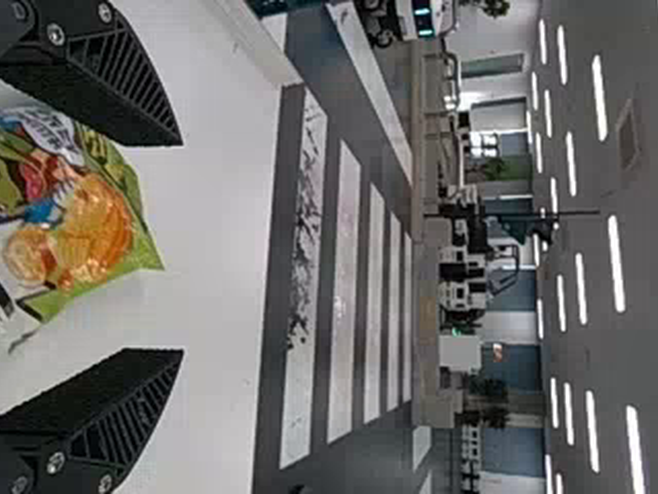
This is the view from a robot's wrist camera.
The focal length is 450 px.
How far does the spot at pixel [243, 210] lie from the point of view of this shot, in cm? about 62.2 centimeters
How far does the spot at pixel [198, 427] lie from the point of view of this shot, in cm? about 51.3 centimeters
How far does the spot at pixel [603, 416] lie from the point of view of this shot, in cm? about 664.8 centimeters
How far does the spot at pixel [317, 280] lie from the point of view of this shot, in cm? about 295.0 centimeters
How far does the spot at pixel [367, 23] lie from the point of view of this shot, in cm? about 446.8 centimeters
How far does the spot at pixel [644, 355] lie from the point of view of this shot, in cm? about 480.4 centimeters
